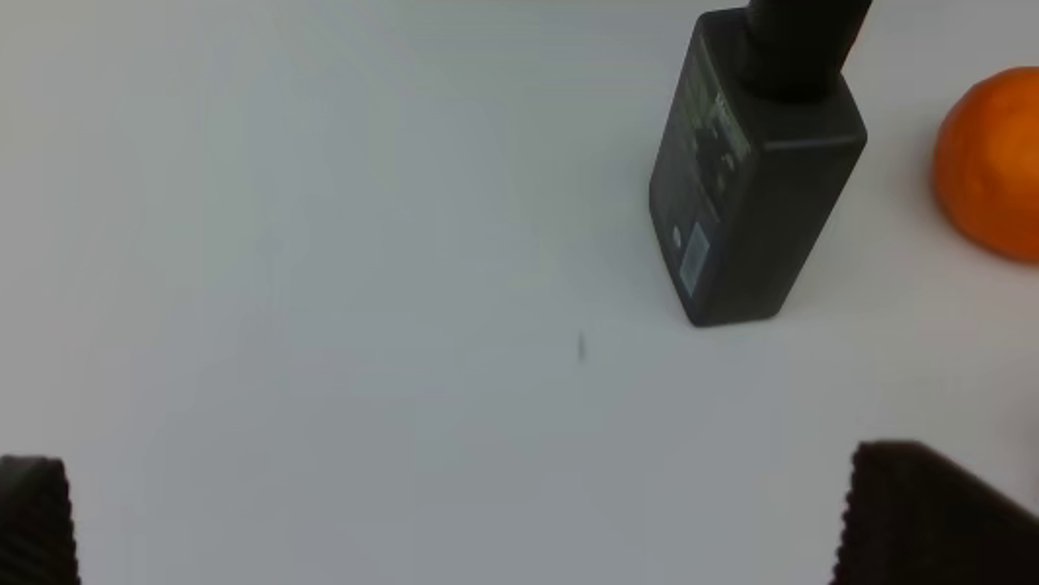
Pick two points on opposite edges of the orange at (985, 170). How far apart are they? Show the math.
Actual size ≈ 6.4 cm
Opposite edges: (985, 80), (985, 248)
Size in pixels = 248 − 80 = 168 px
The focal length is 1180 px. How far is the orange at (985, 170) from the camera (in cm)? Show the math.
Distance = focal length × actual size / size in pixels = 1180 × 6.4 / 168 = 45.0 cm
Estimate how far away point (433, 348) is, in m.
0.427
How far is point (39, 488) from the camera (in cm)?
10.4
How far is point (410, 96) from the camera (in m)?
0.507
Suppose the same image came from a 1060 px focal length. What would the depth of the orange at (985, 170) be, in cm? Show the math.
Distance = focal length × actual size / size in pixels = 1060 × 6.4 / 168 = 40.4 cm
